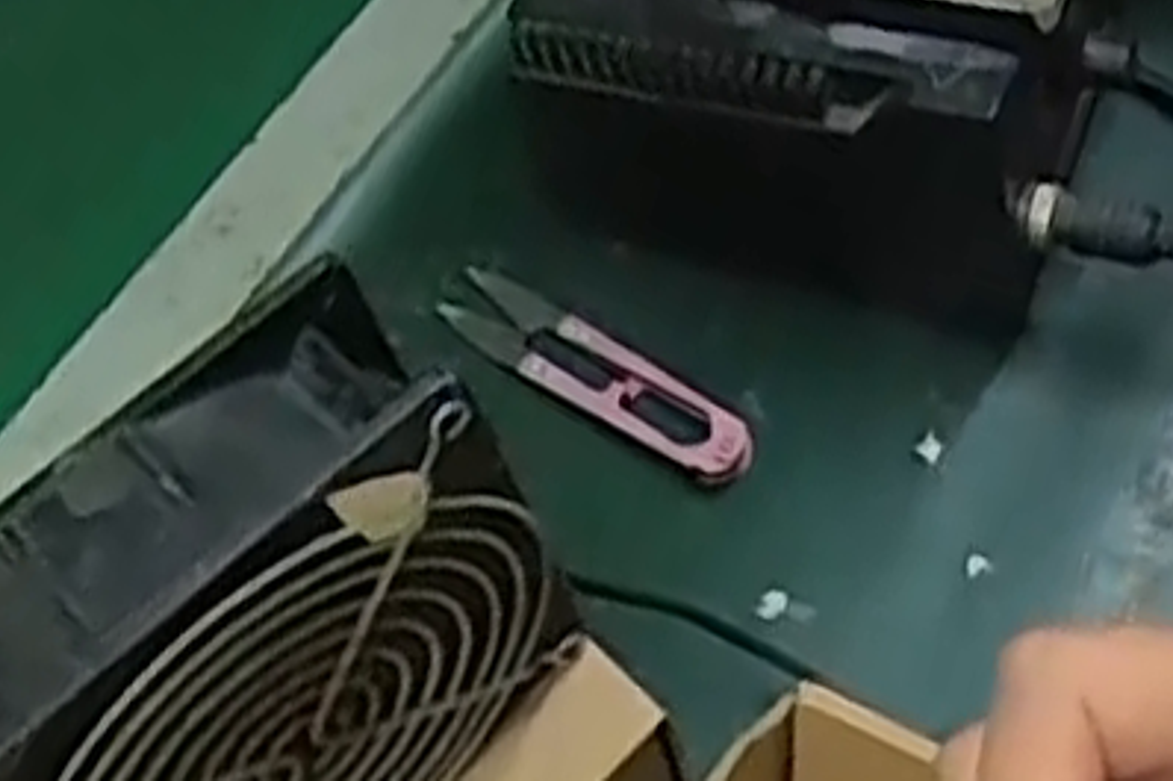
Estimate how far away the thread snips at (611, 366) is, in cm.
50.8
